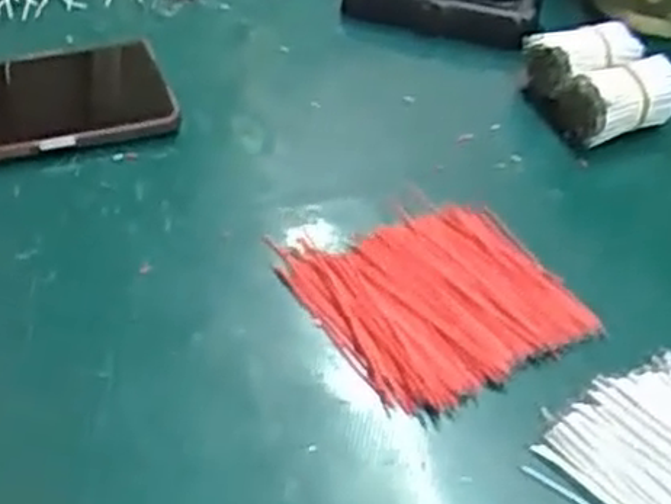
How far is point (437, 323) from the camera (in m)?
0.42
